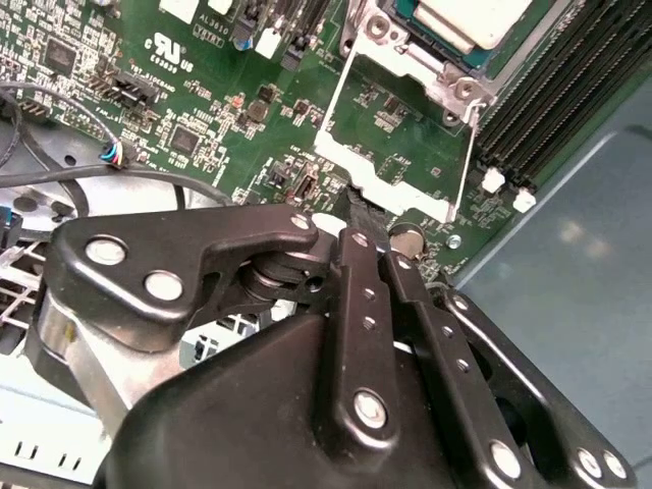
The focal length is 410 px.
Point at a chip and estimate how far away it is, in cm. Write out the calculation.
Position in the image: (59, 56)
Endpoints: (53, 69), (65, 45)
Apparent span = √((65 − 53)² + (69 − 45)²) = 27 px
True span ≈ 1.1 cm
Distance from the camera = focal length × true span / apparent span = 410 × 1.1 / 27 = 16.7 cm
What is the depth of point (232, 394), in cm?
6.0
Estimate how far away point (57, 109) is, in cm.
18.0
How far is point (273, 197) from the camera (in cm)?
20.5
